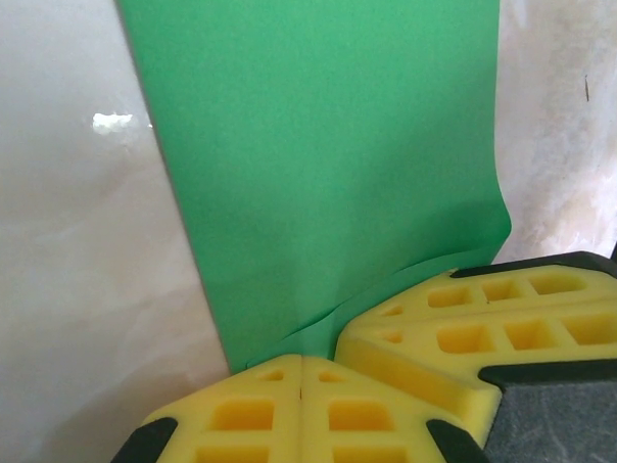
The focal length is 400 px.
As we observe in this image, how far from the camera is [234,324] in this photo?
0.261 ft

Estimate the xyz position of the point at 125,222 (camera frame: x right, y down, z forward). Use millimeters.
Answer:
(-28, -1, 62)

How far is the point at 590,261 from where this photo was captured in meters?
0.095

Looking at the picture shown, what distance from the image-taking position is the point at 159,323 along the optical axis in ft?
0.230

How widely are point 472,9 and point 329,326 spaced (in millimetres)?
84

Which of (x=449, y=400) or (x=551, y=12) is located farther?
(x=551, y=12)

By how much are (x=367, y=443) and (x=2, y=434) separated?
5.5 cm

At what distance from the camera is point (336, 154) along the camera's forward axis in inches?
3.30

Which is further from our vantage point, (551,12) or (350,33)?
(551,12)

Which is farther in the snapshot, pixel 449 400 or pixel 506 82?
pixel 506 82

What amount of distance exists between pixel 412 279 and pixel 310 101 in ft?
0.194

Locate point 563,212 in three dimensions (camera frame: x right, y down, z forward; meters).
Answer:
(0.105, -0.008, 0.167)

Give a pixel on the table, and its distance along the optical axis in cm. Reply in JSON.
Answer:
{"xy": [60, 287], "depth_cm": 5.8}

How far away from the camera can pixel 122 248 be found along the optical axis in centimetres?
6.2

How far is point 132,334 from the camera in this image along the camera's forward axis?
0.221 feet

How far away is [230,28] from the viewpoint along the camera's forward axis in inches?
2.46

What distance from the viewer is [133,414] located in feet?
0.236

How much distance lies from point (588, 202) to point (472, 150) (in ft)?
0.347
